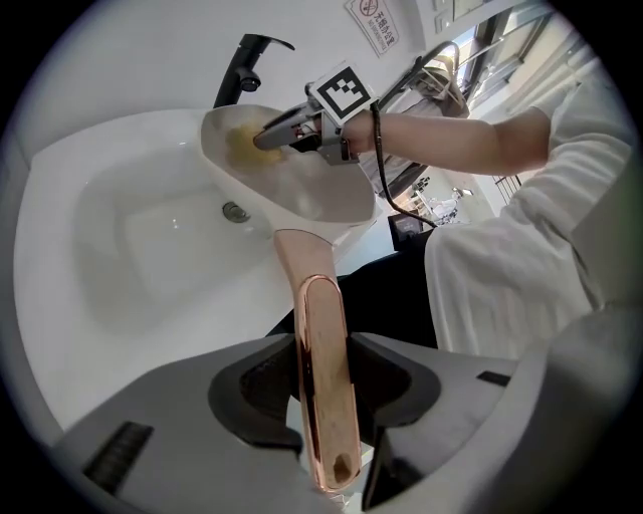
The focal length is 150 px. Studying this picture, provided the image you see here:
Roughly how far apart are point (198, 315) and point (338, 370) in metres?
0.228

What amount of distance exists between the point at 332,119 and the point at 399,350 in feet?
0.797

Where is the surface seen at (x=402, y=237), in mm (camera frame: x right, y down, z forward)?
(175, -48, 312)

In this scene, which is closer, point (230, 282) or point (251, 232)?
point (230, 282)

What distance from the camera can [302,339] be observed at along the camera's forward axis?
3.49 inches

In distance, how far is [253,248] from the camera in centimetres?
28.6

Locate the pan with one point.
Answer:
(302, 186)

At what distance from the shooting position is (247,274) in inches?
10.12

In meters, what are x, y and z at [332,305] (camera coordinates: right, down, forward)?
(0.006, 0.033, 0.102)

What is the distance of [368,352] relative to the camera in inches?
2.77

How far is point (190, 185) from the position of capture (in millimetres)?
253

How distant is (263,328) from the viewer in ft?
0.751

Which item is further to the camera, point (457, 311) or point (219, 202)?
point (219, 202)

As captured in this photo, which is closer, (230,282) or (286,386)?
(286,386)

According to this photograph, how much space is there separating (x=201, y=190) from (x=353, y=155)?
1.072ft

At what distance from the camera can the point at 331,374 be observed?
80mm

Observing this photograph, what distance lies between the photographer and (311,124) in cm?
17.2

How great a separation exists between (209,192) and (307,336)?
0.370 meters
